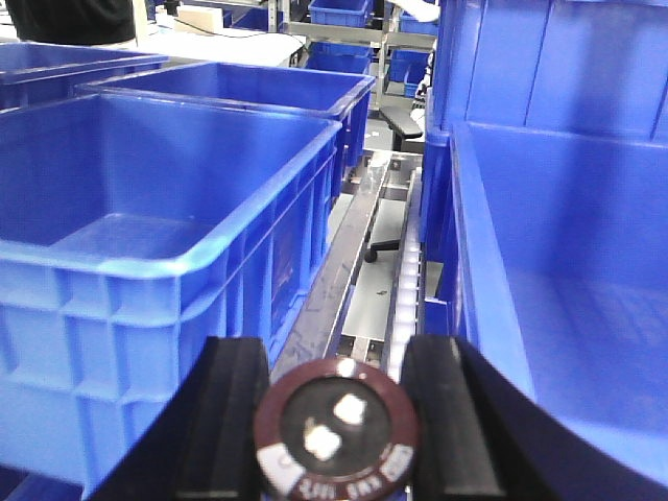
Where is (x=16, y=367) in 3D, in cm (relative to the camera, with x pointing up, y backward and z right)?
(-6.8, -26.3, -15.9)

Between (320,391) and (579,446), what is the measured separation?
40 millimetres

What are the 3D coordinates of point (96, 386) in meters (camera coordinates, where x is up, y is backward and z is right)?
(-0.076, -0.258, -0.117)

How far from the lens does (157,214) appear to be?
2.241 ft

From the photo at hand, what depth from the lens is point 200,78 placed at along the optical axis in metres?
0.976

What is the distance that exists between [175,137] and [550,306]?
1.526 feet

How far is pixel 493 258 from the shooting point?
0.255 m

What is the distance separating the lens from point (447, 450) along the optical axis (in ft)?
0.256

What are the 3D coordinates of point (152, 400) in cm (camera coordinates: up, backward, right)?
(-8.2, -25.5, -8.8)

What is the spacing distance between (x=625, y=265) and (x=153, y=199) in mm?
567

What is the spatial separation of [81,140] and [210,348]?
577 millimetres

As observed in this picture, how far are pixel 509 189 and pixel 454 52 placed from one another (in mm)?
158

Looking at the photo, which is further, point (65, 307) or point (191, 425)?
point (65, 307)

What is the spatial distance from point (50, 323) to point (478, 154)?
44.8 cm

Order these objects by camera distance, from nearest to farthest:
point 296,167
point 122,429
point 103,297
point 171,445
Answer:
point 171,445, point 103,297, point 122,429, point 296,167

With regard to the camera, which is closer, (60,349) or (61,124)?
(60,349)

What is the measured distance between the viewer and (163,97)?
2.015 feet

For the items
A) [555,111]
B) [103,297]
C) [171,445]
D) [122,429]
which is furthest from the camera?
[555,111]

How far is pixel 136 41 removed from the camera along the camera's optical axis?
5.276 feet

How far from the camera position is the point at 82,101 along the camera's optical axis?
588 millimetres

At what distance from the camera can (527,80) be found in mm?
542

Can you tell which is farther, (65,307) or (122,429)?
(122,429)

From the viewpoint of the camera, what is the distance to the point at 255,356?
10.1cm
